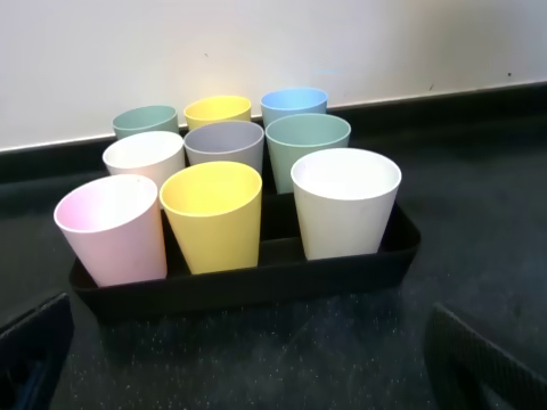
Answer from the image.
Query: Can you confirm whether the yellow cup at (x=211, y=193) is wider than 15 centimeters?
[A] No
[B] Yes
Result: [A]
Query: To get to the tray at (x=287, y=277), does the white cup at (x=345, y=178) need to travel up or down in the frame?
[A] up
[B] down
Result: [B]
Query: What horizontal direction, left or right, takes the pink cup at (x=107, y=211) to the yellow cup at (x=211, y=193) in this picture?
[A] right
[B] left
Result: [A]
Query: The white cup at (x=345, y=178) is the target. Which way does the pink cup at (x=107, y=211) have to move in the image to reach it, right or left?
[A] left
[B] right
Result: [B]
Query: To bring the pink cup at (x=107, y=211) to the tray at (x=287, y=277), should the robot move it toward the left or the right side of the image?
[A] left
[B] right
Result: [B]
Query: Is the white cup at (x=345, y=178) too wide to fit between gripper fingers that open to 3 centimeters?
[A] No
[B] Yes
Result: [B]
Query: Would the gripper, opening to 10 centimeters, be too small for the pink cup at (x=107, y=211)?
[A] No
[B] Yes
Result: [A]
